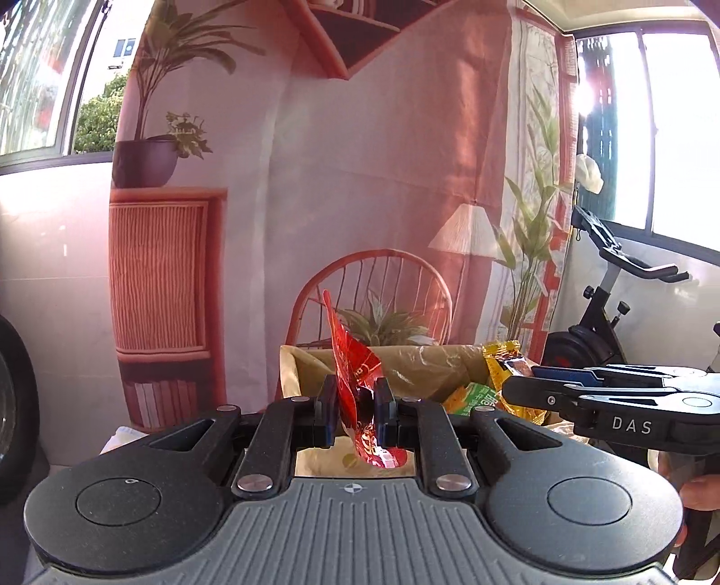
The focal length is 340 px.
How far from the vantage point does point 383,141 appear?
599mm

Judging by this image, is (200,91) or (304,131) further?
(304,131)

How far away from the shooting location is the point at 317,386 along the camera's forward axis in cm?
38.7

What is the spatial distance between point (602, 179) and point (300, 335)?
1756mm

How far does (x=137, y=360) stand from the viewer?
509mm

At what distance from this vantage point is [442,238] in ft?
2.360

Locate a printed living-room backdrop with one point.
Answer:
(360, 180)

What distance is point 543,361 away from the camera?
4.181 ft

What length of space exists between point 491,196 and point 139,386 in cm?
87.7

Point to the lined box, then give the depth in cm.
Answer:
(405, 365), 41.3 cm

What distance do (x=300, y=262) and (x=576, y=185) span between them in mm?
1559

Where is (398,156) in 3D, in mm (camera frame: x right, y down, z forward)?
(90, -296, 622)

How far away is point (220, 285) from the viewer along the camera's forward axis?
1.783ft

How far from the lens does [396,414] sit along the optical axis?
0.340 ft

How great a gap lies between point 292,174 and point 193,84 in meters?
0.245

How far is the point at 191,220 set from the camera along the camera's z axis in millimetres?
488

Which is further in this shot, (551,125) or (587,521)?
(551,125)

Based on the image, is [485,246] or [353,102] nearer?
[353,102]

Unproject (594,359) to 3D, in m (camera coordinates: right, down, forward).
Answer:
(0.938, 0.212, 1.056)

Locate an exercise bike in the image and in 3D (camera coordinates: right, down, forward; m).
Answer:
[600,304], at (0.961, 0.000, 1.057)
